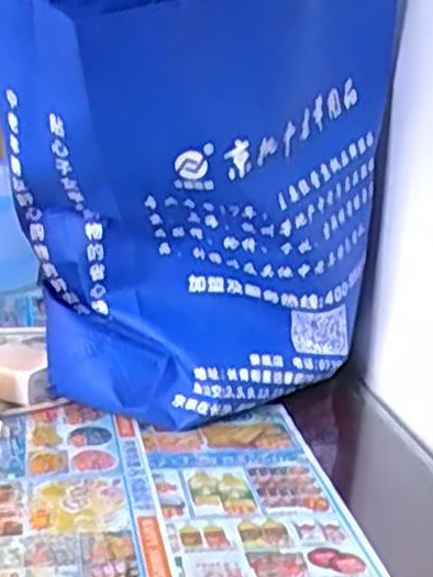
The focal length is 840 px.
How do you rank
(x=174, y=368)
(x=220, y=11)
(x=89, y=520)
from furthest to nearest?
(x=174, y=368)
(x=220, y=11)
(x=89, y=520)

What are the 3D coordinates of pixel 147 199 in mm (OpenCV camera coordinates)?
(-47, -59, 585)

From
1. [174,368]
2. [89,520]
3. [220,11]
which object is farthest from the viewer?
[174,368]

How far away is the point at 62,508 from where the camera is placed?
0.494 m

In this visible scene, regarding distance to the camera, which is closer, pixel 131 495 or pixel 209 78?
pixel 131 495

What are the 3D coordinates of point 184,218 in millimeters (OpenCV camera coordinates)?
(-23, -48, 606)

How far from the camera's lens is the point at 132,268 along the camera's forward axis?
25.58 inches

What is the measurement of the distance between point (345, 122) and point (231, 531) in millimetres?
326

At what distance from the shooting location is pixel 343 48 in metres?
0.631

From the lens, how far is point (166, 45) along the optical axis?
0.543 meters

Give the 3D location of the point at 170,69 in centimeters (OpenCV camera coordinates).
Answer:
(-2.9, -13.5, 55.8)

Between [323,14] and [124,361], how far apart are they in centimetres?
27.6

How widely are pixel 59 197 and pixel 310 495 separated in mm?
275

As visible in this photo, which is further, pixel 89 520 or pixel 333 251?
pixel 333 251

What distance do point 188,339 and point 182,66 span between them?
20.3 centimetres

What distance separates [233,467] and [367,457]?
263 millimetres

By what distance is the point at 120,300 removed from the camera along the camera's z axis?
65.1 cm

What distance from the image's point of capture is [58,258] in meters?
0.638

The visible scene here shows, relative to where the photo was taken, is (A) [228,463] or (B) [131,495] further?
(A) [228,463]

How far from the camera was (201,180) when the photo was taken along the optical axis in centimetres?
55.7

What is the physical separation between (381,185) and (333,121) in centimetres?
11.3

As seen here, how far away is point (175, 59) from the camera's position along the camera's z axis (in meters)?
0.554

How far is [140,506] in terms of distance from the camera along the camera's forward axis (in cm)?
49.8
